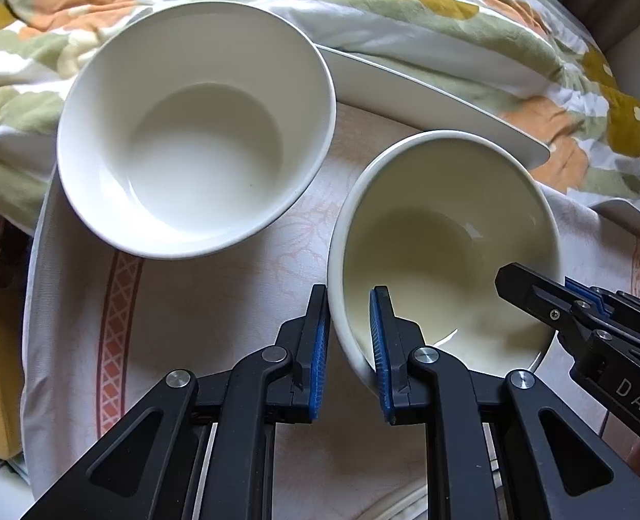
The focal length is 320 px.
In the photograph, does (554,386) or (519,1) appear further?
(519,1)

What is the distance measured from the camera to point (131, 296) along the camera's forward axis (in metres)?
0.13

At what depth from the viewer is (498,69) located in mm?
386

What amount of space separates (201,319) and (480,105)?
0.49 metres

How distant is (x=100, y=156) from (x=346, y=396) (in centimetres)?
15.9

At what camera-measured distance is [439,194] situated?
0.13 m

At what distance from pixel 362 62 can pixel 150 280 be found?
0.477 ft

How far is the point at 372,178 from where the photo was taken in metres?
0.10

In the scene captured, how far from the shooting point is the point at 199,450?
0.06 meters

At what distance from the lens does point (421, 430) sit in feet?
0.51

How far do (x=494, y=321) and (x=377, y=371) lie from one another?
8.8cm

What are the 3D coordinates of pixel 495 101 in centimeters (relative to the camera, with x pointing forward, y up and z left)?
(41.7, 25.6, -29.0)

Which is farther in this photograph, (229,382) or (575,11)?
(575,11)

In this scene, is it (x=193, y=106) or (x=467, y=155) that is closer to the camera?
(x=467, y=155)

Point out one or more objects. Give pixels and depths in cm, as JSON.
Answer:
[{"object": "cream bowl", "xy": [433, 230], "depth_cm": 14.5}]

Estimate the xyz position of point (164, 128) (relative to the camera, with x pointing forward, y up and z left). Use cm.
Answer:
(13.8, 6.4, 8.1)

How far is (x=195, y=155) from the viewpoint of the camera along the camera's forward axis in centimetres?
14.2

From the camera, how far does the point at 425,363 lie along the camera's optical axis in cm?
7.4
